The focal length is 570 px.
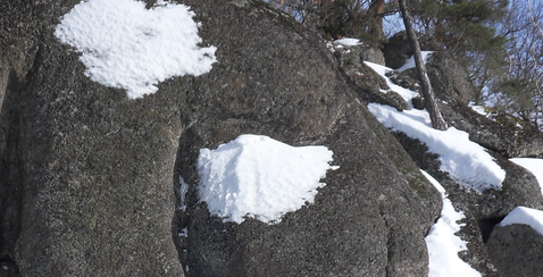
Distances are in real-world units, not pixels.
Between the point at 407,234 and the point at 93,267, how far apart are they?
264 centimetres

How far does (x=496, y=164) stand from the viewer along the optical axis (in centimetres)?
754

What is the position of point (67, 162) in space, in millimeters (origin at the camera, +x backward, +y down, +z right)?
(-4608, 192, -1619)

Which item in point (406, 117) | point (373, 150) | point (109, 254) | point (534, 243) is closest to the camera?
point (109, 254)

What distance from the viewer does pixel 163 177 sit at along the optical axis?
474 cm

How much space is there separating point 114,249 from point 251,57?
1975mm

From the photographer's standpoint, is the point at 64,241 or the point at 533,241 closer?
the point at 64,241

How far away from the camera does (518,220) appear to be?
6.79 metres

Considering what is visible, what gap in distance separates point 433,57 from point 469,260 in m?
5.72

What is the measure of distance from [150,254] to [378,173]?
2.12m

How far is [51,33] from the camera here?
490cm

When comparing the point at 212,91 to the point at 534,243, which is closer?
the point at 212,91

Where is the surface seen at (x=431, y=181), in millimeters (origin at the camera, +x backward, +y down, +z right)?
(-6549, 493, 1853)

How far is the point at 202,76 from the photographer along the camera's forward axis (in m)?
4.93

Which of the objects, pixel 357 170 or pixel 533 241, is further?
pixel 533 241

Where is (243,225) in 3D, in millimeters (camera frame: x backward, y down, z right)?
(-4648, 702, -223)

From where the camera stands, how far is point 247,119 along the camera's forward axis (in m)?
5.03

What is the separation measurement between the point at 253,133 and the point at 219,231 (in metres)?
0.93

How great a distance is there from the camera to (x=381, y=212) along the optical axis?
16.4 feet

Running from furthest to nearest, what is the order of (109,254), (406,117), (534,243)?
(406,117) > (534,243) > (109,254)

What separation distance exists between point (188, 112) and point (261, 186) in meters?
0.90

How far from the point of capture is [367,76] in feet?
30.2

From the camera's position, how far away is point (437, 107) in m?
9.18
